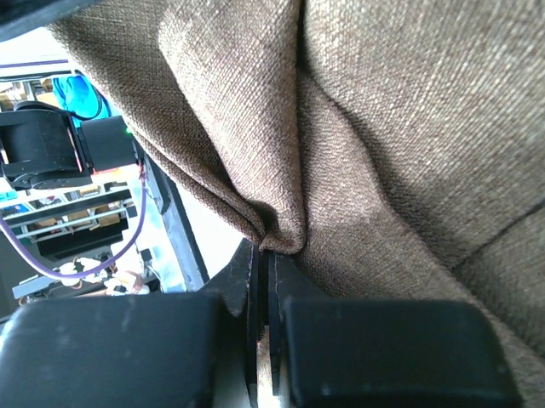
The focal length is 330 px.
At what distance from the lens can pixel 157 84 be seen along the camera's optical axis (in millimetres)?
117

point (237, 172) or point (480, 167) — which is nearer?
point (480, 167)

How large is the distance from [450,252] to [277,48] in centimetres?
6.8

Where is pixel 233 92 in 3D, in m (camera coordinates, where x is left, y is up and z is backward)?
(0.012, 0.032, -0.097)

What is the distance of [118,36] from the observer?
0.109 m

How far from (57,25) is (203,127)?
54 millimetres

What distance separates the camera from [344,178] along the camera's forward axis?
0.097 meters

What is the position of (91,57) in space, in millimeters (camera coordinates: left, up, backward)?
(60, 48, -108)

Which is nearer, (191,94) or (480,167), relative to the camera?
(480,167)

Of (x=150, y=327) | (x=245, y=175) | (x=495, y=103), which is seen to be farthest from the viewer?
(x=245, y=175)

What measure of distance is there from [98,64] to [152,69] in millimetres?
17

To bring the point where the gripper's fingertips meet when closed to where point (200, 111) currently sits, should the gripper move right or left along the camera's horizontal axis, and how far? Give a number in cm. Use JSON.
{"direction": "left", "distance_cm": 2.1}

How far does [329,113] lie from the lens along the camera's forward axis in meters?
0.094

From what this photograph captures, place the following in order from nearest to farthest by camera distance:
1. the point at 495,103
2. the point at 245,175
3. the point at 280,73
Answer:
the point at 495,103
the point at 280,73
the point at 245,175

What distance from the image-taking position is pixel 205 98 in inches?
4.05

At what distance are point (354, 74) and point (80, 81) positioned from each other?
27.96 inches

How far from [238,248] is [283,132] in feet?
0.155

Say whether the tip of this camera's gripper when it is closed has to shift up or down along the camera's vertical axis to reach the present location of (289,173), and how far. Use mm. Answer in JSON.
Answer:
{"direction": "up", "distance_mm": 27}

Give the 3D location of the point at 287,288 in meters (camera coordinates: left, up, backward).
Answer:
(-0.003, -0.022, -0.085)

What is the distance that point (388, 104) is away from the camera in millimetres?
80

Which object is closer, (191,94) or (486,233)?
(486,233)

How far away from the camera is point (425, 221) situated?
0.080 meters

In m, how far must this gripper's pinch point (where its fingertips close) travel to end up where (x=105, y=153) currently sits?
0.313

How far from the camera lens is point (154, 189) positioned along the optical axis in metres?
0.426

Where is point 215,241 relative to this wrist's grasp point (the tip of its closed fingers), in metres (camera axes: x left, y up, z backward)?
(0.044, -0.013, -0.119)

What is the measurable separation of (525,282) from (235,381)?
0.193 feet

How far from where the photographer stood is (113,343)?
3.1 centimetres
